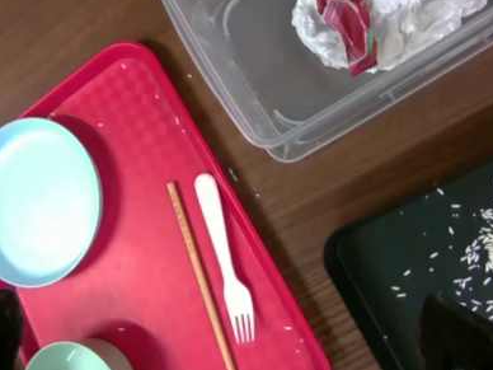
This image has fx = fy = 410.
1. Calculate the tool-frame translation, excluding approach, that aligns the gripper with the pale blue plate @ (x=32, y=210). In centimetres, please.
21.5 centimetres to the left and 17.7 centimetres down
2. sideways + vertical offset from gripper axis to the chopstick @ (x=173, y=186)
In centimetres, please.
4.8 centimetres to the left and 12.7 centimetres down
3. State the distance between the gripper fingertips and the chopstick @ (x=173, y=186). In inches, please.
12.8 inches
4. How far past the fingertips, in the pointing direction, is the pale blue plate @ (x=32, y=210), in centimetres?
32.9 centimetres
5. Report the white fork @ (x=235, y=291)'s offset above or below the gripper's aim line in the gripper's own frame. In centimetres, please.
20.2 centimetres down
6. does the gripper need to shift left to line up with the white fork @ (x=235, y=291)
no
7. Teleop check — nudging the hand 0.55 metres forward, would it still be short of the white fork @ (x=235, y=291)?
no
